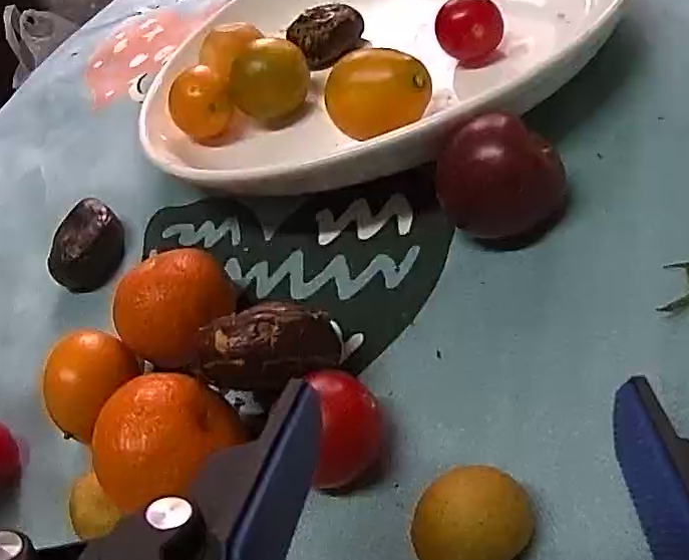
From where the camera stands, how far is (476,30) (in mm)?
238

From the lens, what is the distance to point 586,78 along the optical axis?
0.747 feet

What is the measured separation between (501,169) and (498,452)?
8.0 cm

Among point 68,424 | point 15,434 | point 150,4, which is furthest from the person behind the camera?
point 150,4

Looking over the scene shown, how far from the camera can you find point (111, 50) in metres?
0.483

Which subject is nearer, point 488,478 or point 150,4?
point 488,478

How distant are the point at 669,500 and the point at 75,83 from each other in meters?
0.525

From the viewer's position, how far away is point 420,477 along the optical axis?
0.156m

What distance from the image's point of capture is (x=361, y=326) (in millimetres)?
198

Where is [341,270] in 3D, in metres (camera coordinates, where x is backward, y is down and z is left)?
(-0.217, -0.003, 0.001)

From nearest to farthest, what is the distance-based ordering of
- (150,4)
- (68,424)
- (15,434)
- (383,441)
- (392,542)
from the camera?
(392,542) → (383,441) → (68,424) → (15,434) → (150,4)

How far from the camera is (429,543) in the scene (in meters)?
0.126

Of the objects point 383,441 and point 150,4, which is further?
point 150,4

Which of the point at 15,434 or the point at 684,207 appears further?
the point at 15,434

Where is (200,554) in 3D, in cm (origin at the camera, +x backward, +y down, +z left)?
(-7.8, 3.7, 2.1)

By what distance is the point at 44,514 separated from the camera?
0.201 meters

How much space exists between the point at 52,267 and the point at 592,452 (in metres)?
0.254

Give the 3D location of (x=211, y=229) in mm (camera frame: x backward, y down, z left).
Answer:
(-268, -21, 59)

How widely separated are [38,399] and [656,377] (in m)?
0.239

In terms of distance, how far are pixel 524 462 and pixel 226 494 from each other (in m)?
0.084

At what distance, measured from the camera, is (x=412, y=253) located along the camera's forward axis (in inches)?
8.14

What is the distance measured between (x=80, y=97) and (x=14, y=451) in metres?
0.325

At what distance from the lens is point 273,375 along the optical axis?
0.163 m
